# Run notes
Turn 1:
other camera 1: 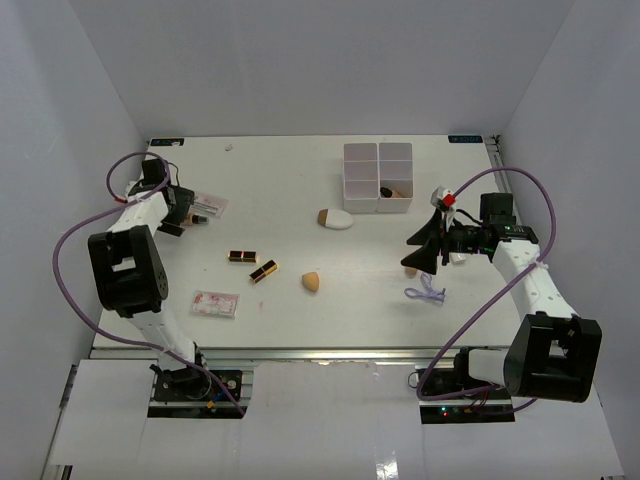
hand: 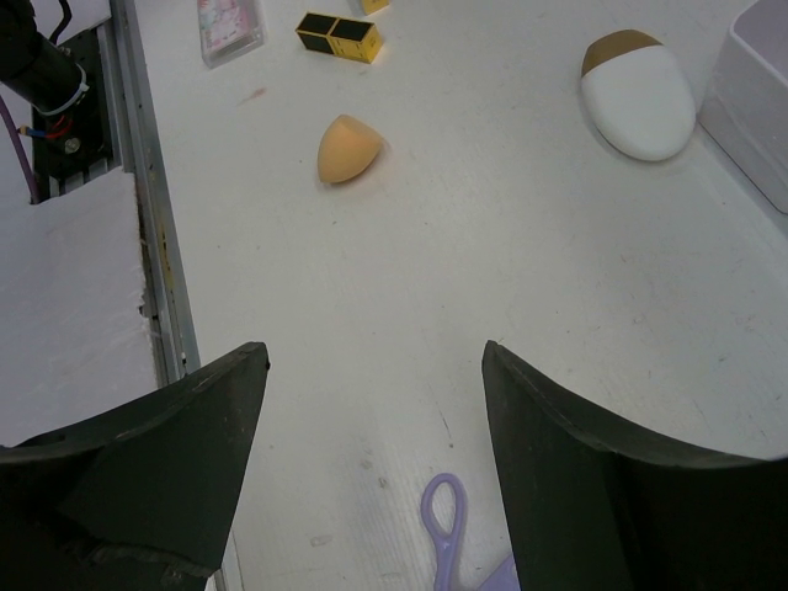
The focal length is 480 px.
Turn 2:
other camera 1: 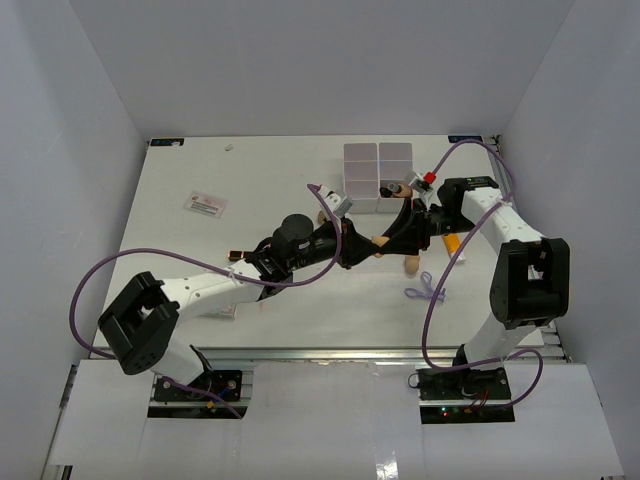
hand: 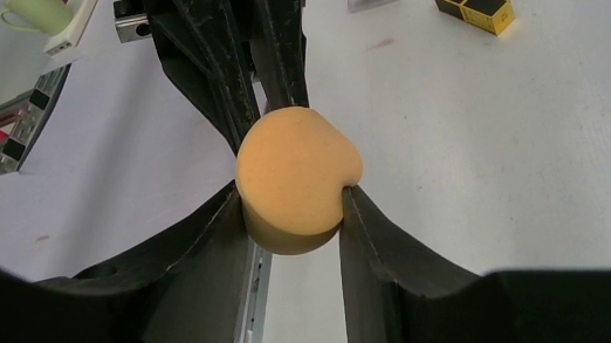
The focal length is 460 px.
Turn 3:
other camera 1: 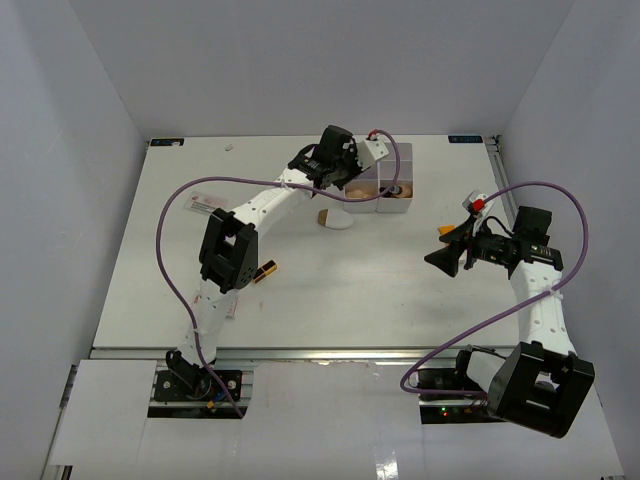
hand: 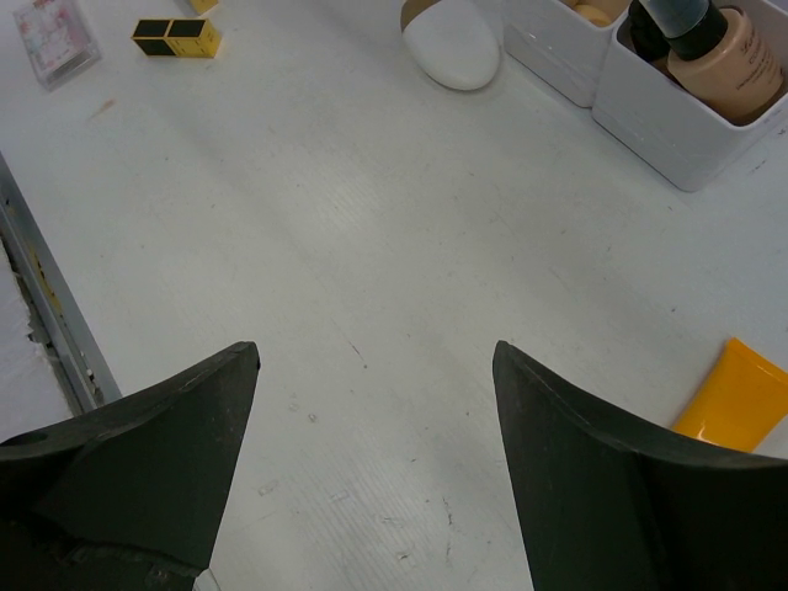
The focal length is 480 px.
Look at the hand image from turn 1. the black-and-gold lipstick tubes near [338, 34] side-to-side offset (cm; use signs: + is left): 4.3
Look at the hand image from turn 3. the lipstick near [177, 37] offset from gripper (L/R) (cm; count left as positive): 18.8
